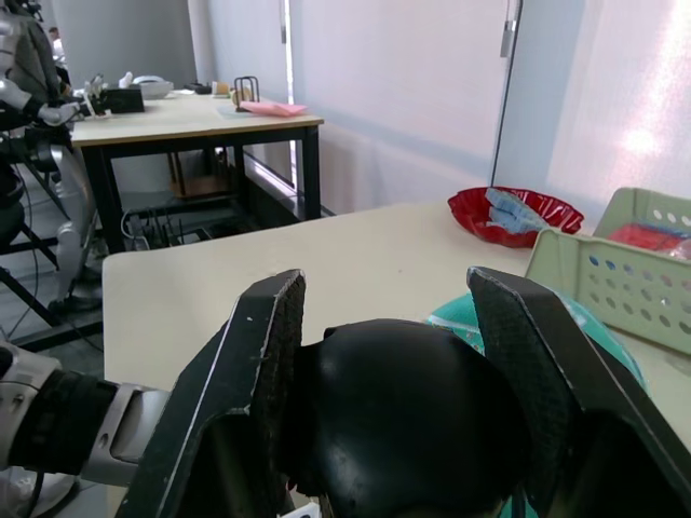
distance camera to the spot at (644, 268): 0.445 m
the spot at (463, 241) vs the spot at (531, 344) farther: The spot at (463, 241)
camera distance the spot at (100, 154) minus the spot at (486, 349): 1.134 m
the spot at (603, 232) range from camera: 0.659 m
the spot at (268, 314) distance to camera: 0.071 m
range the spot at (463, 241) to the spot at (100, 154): 1.090 m
